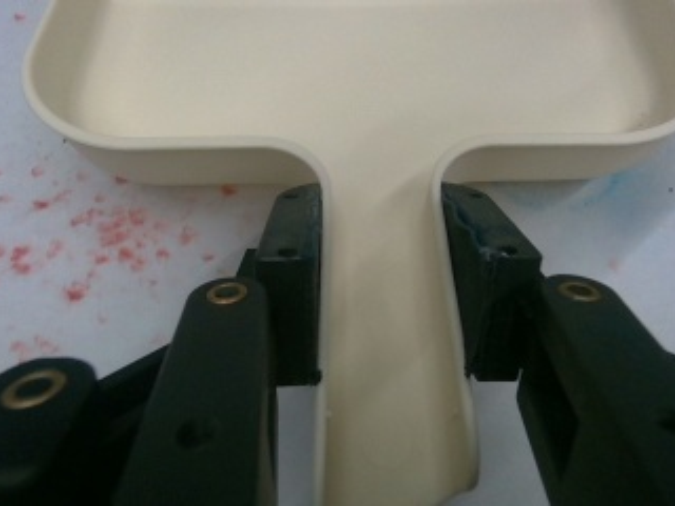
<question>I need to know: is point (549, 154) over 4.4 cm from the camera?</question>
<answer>Yes</answer>
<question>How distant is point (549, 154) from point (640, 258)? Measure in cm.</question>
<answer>About 4.9 cm</answer>
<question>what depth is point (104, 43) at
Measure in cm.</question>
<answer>About 14.0 cm</answer>
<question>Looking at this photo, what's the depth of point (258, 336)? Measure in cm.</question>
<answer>About 6.4 cm</answer>
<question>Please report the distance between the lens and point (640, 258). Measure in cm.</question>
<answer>About 12.5 cm</answer>
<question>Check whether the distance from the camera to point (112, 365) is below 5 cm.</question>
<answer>No</answer>
